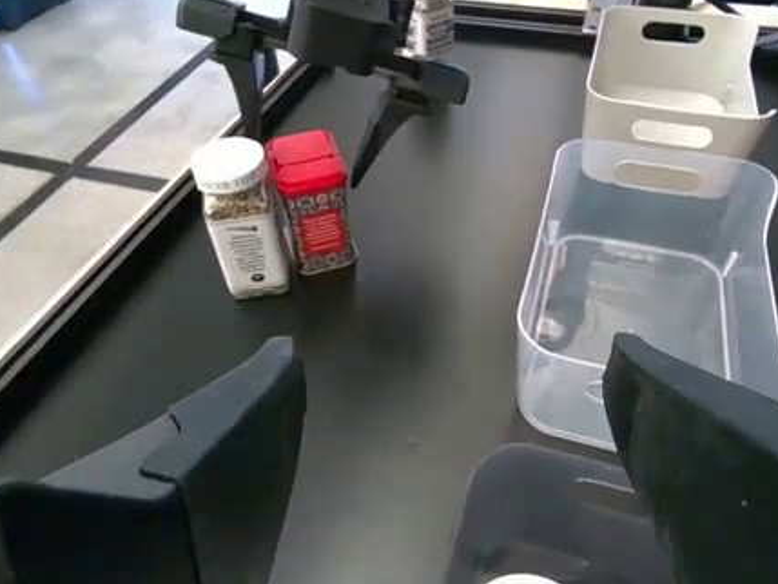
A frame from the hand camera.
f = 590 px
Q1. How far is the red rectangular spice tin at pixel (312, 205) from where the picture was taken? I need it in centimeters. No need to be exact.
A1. 41 cm.

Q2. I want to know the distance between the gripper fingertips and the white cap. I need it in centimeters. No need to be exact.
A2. 30 cm.

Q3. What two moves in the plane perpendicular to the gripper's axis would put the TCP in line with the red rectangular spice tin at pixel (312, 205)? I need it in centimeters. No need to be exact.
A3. Left: 7 cm, down: 4 cm.

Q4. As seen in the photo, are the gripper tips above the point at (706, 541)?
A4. Yes.

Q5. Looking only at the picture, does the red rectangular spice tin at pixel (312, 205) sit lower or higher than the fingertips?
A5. Higher.

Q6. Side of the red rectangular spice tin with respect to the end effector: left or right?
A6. Left.

